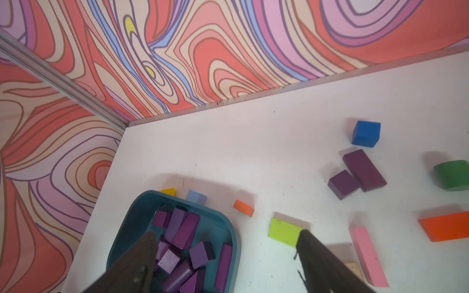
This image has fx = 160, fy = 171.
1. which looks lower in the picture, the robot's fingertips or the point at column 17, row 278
the point at column 17, row 278
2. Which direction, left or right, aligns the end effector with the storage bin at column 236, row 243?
right
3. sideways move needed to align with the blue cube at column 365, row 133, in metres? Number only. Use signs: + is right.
+0.229
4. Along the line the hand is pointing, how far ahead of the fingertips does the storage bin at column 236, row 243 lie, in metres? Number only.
0.094
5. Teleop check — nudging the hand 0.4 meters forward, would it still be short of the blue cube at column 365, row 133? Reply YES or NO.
NO
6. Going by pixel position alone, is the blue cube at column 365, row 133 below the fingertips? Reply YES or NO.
NO
